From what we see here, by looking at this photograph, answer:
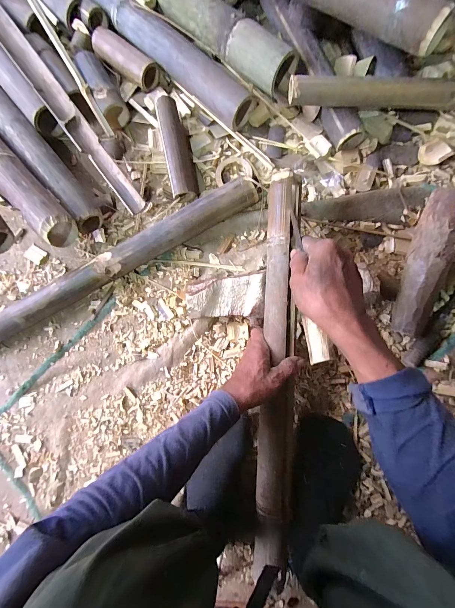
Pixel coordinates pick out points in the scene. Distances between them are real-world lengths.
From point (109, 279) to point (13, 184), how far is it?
221 mm

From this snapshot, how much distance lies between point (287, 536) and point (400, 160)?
2.248 ft

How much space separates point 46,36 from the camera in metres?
0.592

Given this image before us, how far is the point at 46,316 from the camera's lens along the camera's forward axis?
564mm

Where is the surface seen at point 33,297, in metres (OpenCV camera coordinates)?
(-0.364, -0.012, 0.538)

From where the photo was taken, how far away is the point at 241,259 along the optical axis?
554 mm

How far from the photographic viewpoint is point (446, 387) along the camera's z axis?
495 mm

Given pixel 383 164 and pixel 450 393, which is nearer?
pixel 450 393

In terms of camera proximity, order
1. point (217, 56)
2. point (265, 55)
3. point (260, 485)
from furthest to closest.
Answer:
point (217, 56) > point (265, 55) > point (260, 485)

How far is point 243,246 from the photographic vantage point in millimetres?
560

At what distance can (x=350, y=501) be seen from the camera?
0.497m

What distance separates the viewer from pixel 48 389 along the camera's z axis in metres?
0.563

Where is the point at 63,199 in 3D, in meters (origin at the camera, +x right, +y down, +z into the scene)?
(-0.302, -0.191, 0.527)

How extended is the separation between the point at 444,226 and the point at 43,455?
0.821 metres

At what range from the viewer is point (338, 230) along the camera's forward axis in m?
0.538

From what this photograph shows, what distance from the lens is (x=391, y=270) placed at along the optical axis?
1.773 feet

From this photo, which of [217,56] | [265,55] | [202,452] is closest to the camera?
[202,452]

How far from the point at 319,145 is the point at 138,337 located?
1.660 ft

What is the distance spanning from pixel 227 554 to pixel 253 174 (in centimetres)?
68.5

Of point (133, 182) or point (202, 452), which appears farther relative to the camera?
point (133, 182)

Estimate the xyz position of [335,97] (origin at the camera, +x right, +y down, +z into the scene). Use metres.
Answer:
(0.183, -0.351, 0.488)

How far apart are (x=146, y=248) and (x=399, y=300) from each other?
0.456m

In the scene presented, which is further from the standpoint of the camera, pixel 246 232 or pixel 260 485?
pixel 246 232
